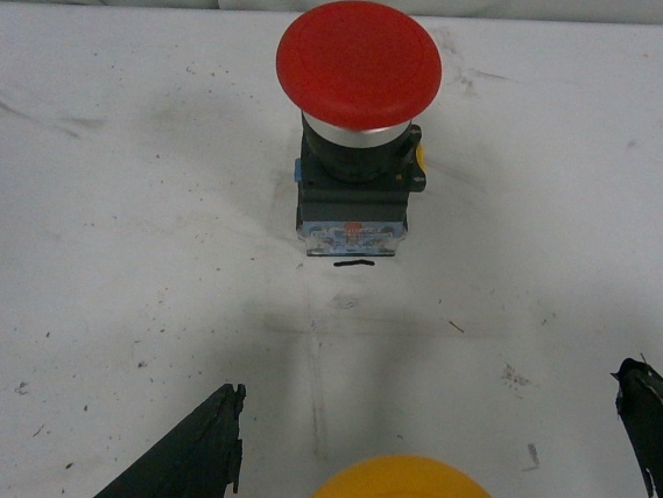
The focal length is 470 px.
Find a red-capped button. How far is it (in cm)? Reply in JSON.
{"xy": [358, 65], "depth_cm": 10.6}
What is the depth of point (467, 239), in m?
0.176
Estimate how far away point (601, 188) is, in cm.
19.2
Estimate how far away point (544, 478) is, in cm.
14.3
